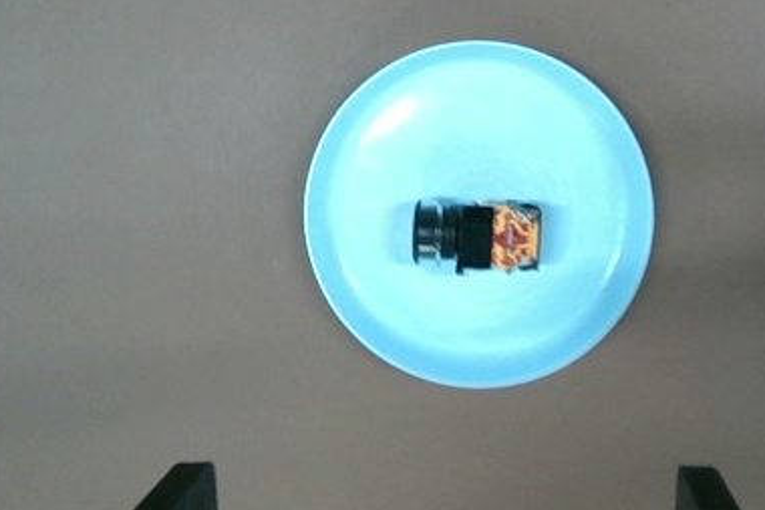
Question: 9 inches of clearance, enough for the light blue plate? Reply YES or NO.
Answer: YES.

